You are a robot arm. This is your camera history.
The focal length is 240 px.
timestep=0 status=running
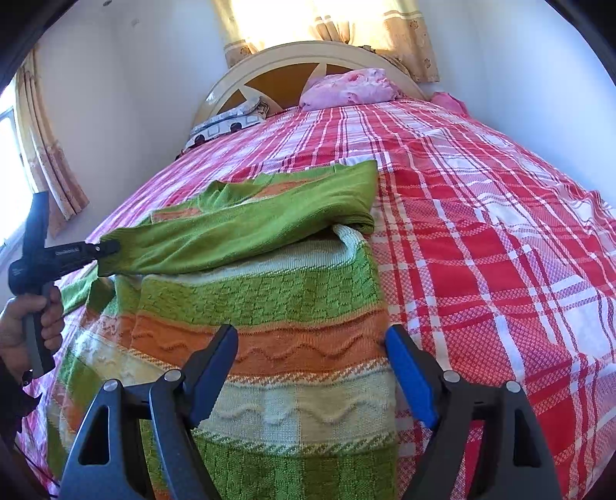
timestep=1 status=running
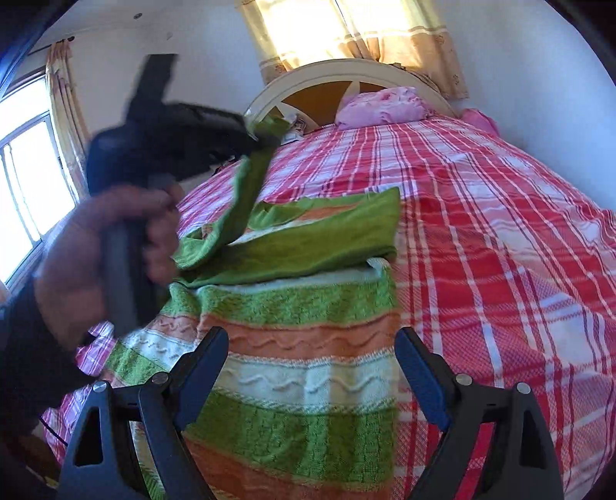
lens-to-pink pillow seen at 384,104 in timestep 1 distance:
103.5cm
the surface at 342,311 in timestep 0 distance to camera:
13.4cm
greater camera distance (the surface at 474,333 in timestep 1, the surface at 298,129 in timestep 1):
the surface at 298,129 in timestep 1
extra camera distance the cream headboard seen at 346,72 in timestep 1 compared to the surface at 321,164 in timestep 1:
55.9cm
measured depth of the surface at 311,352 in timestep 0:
11.9cm
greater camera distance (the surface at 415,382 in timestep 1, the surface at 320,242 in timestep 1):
the surface at 320,242 in timestep 1
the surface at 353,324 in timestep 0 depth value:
12.5cm
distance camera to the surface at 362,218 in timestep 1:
29.8cm
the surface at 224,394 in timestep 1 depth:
15.4cm
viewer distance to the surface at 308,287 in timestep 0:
15.7cm
